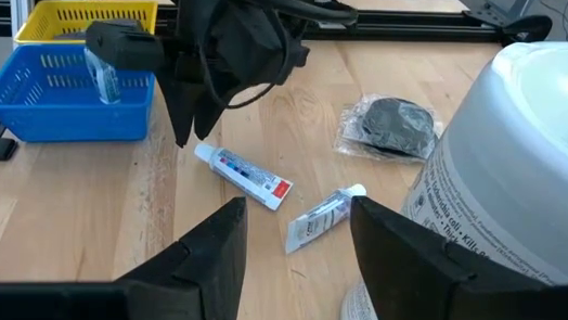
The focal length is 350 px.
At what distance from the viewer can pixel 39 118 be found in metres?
0.31

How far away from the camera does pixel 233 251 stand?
0.08 metres

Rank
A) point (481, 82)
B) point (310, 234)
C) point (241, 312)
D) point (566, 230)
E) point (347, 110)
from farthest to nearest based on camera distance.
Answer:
point (347, 110), point (310, 234), point (241, 312), point (481, 82), point (566, 230)

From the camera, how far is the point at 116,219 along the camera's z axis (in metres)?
0.30

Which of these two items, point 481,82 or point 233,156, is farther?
point 233,156

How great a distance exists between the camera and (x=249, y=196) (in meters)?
0.34

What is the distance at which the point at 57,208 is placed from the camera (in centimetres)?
29.9

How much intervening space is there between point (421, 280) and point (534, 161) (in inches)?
2.37

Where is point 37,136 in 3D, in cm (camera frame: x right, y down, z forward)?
(-24.8, -2.4, 33.4)

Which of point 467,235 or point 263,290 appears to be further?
point 263,290

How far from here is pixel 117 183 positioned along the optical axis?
1.066 feet

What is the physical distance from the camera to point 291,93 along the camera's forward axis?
0.46m

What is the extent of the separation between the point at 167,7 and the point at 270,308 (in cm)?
47.8

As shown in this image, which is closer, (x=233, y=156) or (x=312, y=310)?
(x=312, y=310)

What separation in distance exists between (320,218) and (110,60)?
0.20 metres

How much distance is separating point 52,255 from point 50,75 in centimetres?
23.0

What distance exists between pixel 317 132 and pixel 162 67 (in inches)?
8.43

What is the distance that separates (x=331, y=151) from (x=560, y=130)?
0.951 ft

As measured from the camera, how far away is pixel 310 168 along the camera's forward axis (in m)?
0.37

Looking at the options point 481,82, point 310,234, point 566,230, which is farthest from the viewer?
point 310,234

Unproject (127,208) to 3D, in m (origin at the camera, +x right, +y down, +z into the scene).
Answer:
(-0.141, 0.044, 0.308)

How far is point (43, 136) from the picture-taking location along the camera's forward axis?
13.21 inches

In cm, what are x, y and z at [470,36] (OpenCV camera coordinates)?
(31.7, -21.0, 60.3)
